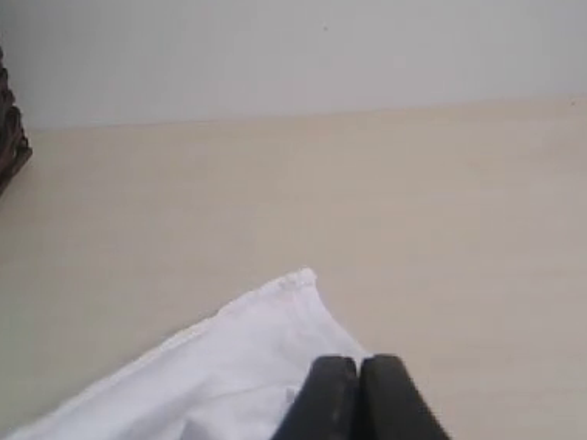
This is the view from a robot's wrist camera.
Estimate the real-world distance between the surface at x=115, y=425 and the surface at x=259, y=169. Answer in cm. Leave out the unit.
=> 26.3
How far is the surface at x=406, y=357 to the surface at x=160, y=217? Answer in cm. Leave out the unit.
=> 21.1
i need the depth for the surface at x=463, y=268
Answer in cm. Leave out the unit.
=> 46.8
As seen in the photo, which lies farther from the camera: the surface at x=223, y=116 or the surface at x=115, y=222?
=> surface at x=223, y=116
